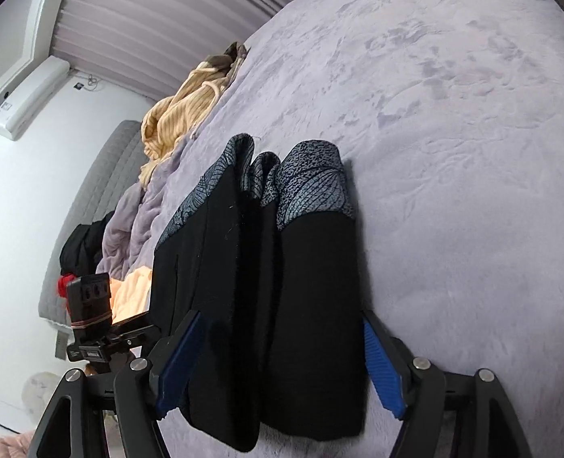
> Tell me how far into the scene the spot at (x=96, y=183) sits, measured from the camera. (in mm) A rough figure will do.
1365
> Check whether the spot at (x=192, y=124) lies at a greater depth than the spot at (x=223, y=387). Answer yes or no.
yes
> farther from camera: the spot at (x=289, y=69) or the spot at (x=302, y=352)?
spot at (x=289, y=69)
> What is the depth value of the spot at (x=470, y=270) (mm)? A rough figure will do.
76
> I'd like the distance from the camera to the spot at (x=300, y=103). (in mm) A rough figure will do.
257
